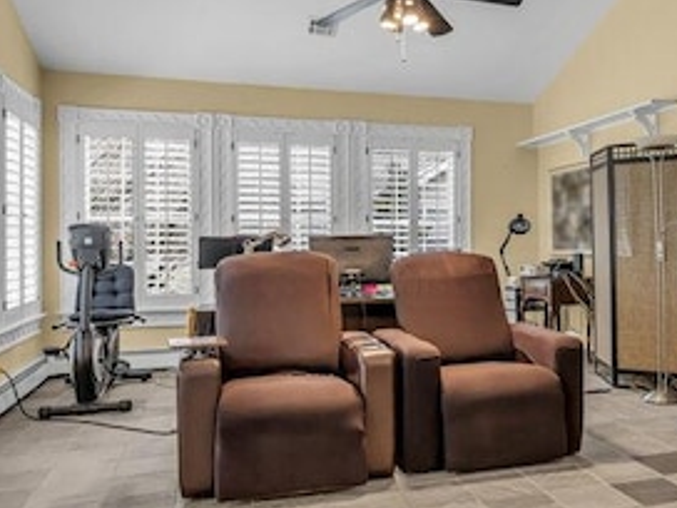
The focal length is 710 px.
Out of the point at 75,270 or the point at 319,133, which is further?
the point at 319,133

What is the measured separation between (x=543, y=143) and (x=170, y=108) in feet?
12.6

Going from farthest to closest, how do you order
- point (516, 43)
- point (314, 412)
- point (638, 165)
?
point (516, 43) → point (638, 165) → point (314, 412)

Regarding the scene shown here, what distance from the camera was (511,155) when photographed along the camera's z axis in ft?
25.9

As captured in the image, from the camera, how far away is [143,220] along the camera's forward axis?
724cm

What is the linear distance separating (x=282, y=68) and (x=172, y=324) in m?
2.69

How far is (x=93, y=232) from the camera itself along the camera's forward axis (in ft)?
18.5

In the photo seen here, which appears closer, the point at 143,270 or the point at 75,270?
the point at 75,270

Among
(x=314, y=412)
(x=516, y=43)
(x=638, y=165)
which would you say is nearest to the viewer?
(x=314, y=412)

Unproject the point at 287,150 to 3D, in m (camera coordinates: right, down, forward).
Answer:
(-0.46, -1.06, 7.45)

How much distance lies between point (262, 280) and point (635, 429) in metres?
2.52

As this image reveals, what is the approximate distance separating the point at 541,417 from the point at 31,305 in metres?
4.56

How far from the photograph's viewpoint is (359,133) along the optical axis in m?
7.54

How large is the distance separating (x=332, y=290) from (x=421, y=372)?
74 centimetres

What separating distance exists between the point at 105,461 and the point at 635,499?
9.49 ft

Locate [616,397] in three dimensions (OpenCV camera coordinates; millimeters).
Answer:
(2166, 1116, 5234)

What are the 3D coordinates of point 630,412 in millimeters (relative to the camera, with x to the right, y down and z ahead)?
(2084, 1126, 4765)

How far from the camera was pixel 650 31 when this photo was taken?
561cm

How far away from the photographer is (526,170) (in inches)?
312

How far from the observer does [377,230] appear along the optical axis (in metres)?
7.58

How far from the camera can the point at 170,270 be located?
731cm

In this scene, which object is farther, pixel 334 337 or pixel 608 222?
pixel 608 222

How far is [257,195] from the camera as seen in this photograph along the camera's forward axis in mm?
7385
